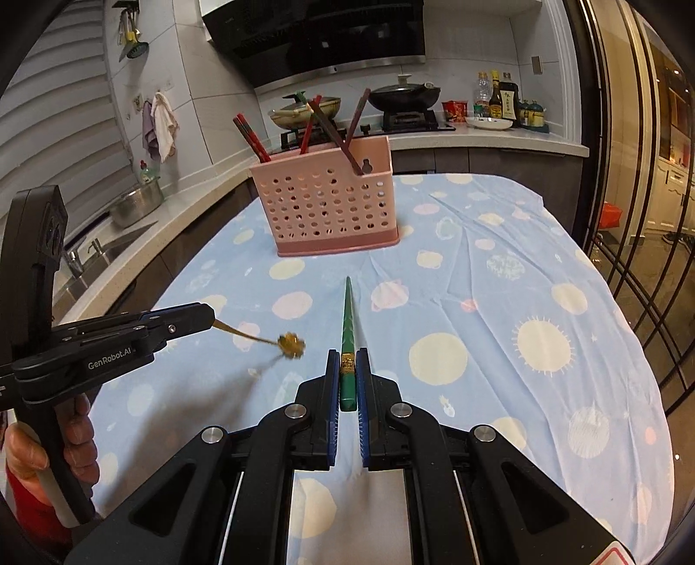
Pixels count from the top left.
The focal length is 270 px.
What is the depth value of the surface at (162, 380)?
1) 25 cm
2) 53 cm
3) 112 cm
1
Checking: how far is the surface at (160, 454) from the surface at (183, 442)?
1) 20 cm
2) 3 cm
3) 6 cm
4) 11 cm
2
Can you see whether the surface at (514, 183) or the surface at (183, 442) is farther from the camera?
1) the surface at (183, 442)
2) the surface at (514, 183)
2
How much further away from here is the surface at (431, 124) than the surface at (181, 431)?
1) 36 cm
2) 19 cm
3) 68 cm
4) 128 cm
3
How far back from the lens is the surface at (160, 454)?
1) 8 cm
2) 12 cm
3) 18 cm
4) 6 cm
3
How far is the surface at (181, 431) from the surface at (525, 316)?
1) 17 cm
2) 36 cm
2
Distance, the surface at (431, 124) to the surface at (514, 183)?
1) 27 cm
2) 57 cm
2
